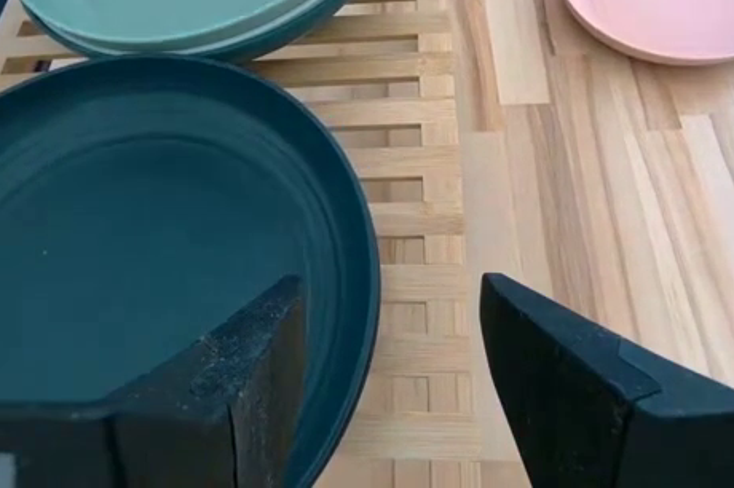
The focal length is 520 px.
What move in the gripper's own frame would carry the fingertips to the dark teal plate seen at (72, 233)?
Left: 12.1 centimetres; down: 2.7 centimetres; forward: 9.0 centimetres.
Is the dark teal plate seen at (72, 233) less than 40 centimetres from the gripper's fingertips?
Yes.
